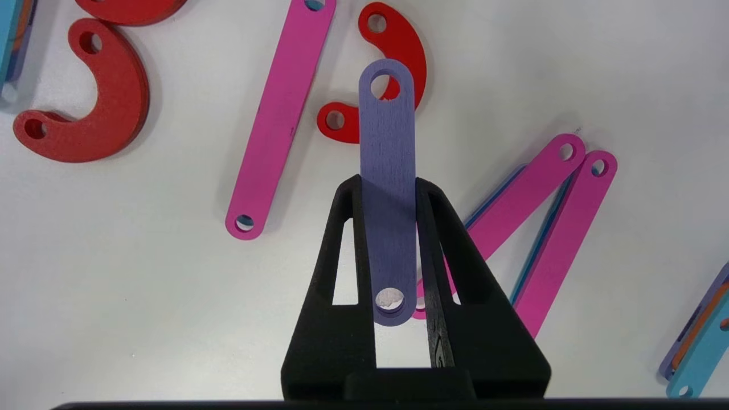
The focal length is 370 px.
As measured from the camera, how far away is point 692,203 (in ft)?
0.705

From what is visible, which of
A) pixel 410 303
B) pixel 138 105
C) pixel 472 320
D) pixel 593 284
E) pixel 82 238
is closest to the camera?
pixel 472 320

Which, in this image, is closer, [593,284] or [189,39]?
[189,39]

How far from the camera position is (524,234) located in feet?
0.699

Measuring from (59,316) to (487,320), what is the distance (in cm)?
23.7

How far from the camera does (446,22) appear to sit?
18.2 centimetres

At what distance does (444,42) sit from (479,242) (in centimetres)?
10.6

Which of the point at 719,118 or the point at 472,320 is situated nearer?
the point at 472,320

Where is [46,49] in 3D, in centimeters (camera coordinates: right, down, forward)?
(-14.9, -7.2, 17.2)

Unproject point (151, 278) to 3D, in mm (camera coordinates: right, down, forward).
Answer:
(-116, 42, 203)

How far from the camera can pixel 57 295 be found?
0.200 m

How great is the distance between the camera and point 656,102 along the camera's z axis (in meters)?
0.200

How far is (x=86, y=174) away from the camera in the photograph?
18.7cm

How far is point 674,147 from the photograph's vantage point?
0.677 feet

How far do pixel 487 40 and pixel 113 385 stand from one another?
0.287 metres

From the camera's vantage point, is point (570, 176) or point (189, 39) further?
point (570, 176)

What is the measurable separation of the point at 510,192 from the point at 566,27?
0.292 feet

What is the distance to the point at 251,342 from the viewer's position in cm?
21.7

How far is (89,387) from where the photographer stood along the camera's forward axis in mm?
215

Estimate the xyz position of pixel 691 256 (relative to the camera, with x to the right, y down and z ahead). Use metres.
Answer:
(0.203, 0.033, 0.223)

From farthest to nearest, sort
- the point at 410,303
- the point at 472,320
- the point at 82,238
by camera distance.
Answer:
the point at 82,238
the point at 410,303
the point at 472,320

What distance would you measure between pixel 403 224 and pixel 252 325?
13.2cm

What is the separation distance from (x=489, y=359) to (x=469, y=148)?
0.485 ft
